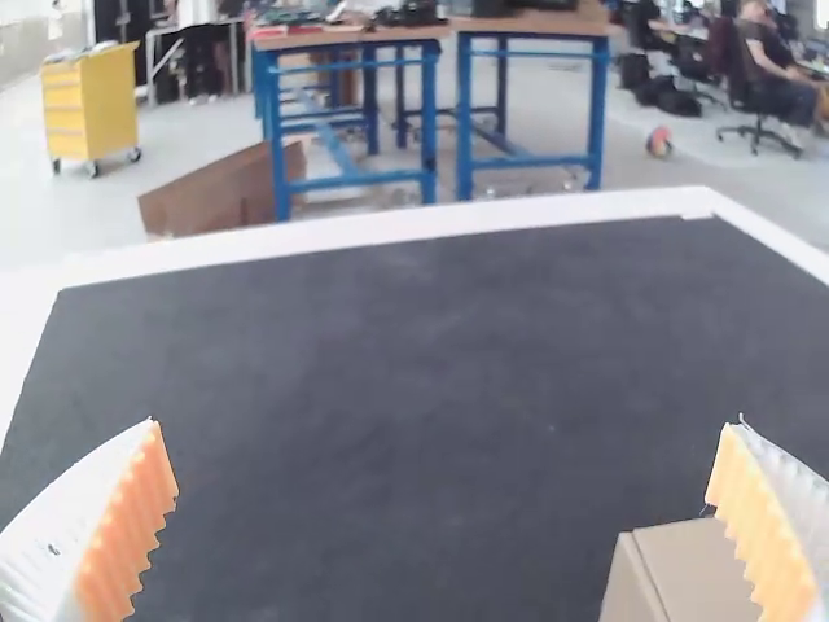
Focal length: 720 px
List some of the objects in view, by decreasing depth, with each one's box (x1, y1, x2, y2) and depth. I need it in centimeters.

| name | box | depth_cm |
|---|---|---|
| black bag | [619, 53, 650, 91] | 546.8 |
| black office chair | [674, 36, 728, 110] | 538.9 |
| black bag | [635, 75, 676, 106] | 537.2 |
| white table | [145, 18, 244, 106] | 534.2 |
| white table | [649, 21, 709, 41] | 523.7 |
| black bag | [657, 91, 702, 118] | 516.1 |
| black office chair | [716, 22, 802, 159] | 464.2 |
| blue metal workbench | [253, 27, 449, 222] | 417.9 |
| yellow tool cabinet | [41, 43, 141, 178] | 364.2 |
| blue metal workbench | [395, 14, 610, 201] | 289.7 |
| brown cardboard box | [139, 137, 306, 237] | 269.6 |
| white table | [0, 188, 829, 439] | 80.3 |
| brown cardboard box | [600, 518, 762, 622] | 31.5 |

